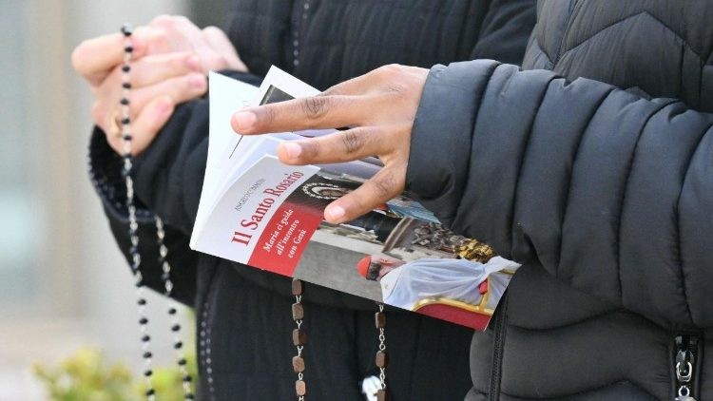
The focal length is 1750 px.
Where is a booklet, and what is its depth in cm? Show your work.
Location: (321, 249)
Endpoints: (210, 152), (492, 312)
Apparent size = √((492 - 210)² + (312 - 152)²) = 324 px
True size ≈ 19.5 cm
Depth = focal length × true size / apparent size = 1750 × 19.5 / 324 = 105.3 cm
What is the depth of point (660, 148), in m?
0.942
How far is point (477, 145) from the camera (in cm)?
97.5
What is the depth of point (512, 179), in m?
0.971
